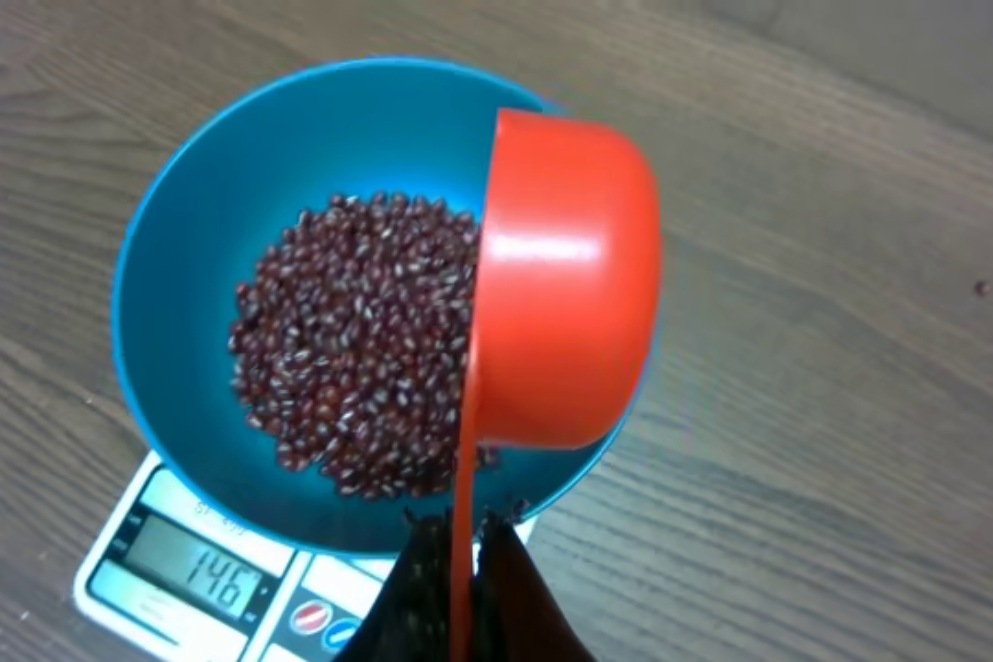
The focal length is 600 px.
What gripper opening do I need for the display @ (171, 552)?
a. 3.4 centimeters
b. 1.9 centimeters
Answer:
b.
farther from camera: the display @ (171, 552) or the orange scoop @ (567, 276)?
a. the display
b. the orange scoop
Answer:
a.
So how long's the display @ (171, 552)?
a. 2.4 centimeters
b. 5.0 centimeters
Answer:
b.
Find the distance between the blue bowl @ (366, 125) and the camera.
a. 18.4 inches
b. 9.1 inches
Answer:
b.
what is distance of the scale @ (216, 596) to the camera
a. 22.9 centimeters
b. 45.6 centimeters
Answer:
a.
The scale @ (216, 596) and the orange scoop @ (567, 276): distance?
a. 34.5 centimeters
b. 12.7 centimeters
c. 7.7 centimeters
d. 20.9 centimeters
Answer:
d.
